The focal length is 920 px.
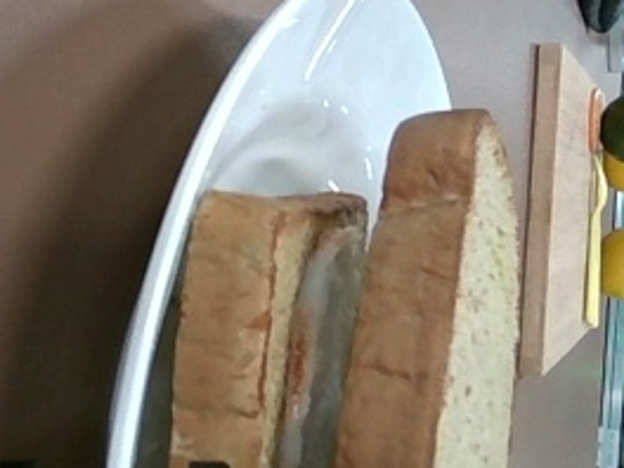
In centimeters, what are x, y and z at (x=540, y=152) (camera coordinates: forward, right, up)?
(67.4, 15.8, 5.9)

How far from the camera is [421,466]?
166 mm

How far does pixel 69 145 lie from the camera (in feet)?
0.549

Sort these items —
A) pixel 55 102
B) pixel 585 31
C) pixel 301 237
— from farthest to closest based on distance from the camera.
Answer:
pixel 585 31 > pixel 301 237 > pixel 55 102

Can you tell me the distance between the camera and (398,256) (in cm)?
18.1

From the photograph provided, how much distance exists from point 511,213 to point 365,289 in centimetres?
8.7

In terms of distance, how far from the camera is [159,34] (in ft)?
0.639

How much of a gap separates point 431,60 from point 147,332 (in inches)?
6.30

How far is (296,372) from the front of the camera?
182 mm

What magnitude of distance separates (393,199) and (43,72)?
75 millimetres

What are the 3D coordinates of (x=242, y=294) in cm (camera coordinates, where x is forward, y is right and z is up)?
(16.1, -1.3, -1.0)

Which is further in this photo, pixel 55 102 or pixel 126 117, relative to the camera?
pixel 126 117

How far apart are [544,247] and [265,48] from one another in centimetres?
54.6

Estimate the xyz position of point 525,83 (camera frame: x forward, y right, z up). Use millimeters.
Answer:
(629, 139, 101)

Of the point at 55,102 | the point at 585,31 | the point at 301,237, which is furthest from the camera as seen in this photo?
the point at 585,31

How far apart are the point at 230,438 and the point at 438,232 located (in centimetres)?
5.6

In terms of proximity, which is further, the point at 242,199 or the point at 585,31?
the point at 585,31

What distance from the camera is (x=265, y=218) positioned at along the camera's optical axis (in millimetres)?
162

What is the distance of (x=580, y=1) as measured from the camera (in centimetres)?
86.8

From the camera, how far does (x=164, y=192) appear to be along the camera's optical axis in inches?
7.90

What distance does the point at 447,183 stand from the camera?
0.623 ft

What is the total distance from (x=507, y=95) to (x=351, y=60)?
35.1 cm
